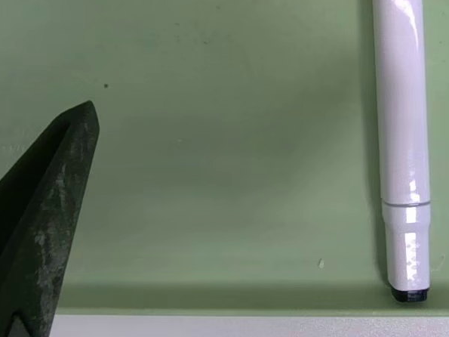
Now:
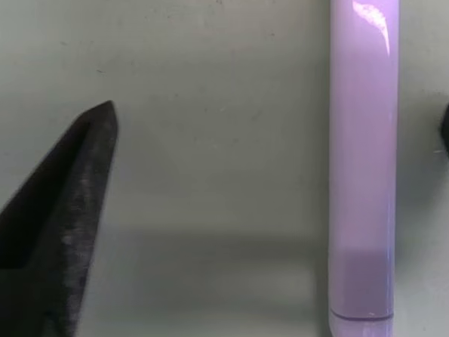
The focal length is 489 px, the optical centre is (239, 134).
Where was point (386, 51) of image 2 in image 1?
[414, 13]
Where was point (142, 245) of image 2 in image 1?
[240, 170]
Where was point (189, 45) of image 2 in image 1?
[269, 19]
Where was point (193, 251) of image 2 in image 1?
[278, 171]
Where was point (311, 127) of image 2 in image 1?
[360, 73]
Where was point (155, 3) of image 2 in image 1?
out of view
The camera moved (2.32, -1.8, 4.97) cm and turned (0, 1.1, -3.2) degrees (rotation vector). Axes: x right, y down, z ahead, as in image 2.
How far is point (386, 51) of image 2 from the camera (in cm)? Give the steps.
Same point in image 1: (414, 13)
Lens distortion: small
Without the rotation = (414, 13) rotated by (0, -1.1, 3.2) degrees = (410, 23)
Parallax in y = 23 − 51 = -28 px
Pixels from centre = 23 − 134 = -111 px
Depth = (focal length × move down − pixels from centre × move ahead) / parallax = (489 × (-1.8) − (-111) × 4.97) / (-28) = (-880.2 − (-551.67)) / (-28) = -328.53 / (-28) = 11.7 cm
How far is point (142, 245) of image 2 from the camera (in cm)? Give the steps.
Same point in image 1: (240, 170)
Lens distortion: small
Without the rotation = (240, 170) rotated by (0, -1.1, 3.2) degrees = (229, 170)
Parallax in x = 229 − 142 = 87 px
Pixels from centre = 229 − 239 = -10 px
Depth = (focal length × move right − pixels from centre × move ahead) / parallax = (489 × 2.32 − (-10) × 4.97) / 87 = (1134.48 − (-49.7)) / 87 = 1184.18 / 87 = 13.6 cm
